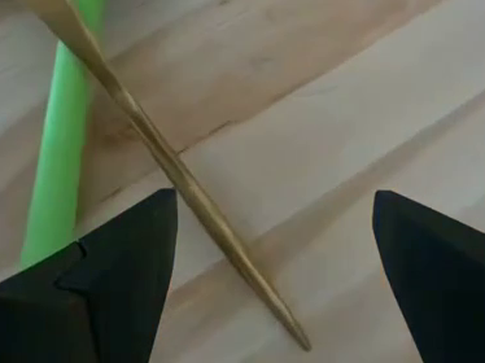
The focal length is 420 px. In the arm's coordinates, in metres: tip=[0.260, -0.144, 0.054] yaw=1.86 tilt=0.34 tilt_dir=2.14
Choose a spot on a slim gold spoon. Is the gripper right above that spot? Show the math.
Slim gold spoon: at (145, 130)
Spot straight below the gripper: (225, 155)
Gap right in the picture ~ -0.027 m
Gap up in the picture ~ 0.011 m
Picture right, in the arm's axes = (cos(yaw), sin(yaw)) = (cos(1.86), sin(1.86)) = (-0.285, 0.958)
Picture up, in the arm's axes = (-sin(yaw), cos(yaw)) = (-0.958, -0.285)
Move = gap right * picture right + gap up * picture up = -0.027 * (-0.285, 0.958) + 0.011 * (-0.958, -0.285) = (-0.003, -0.029) m
Goal = tip + move = (0.260, -0.144) + (-0.003, -0.029) = (0.257, -0.173) m
Distance to move = sqrt((-0.003)**2 + (-0.029)**2) = 0.029 m
Lined up (within 0.02 m)? 0.029 >= 0.02, so no
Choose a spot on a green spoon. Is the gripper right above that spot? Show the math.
Green spoon: at (73, 91)
Spot straight below the gripper: (225, 155)
Gap right in the picture ~ -0.048 m
Gap up in the picture ~ 0.027 m
Picture right, in the arm's axes = (cos(yaw), sin(yaw)) = (cos(1.86), sin(1.86)) = (-0.285, 0.958)
Picture up, in the arm's axes = (-sin(yaw), cos(yaw)) = (-0.958, -0.285)
Move = gap right * picture right + gap up * picture up = -0.048 * (-0.285, 0.958) + 0.027 * (-0.958, -0.285) = (-0.012, -0.054) m
Goal = tip + move = (0.260, -0.144) + (-0.012, -0.054) = (0.248, -0.198) m
Distance to move = sqrt((-0.012)**2 + (-0.054)**2) = 0.055 m
Lined up (within 0.02 m)? 0.055 >= 0.02, so no
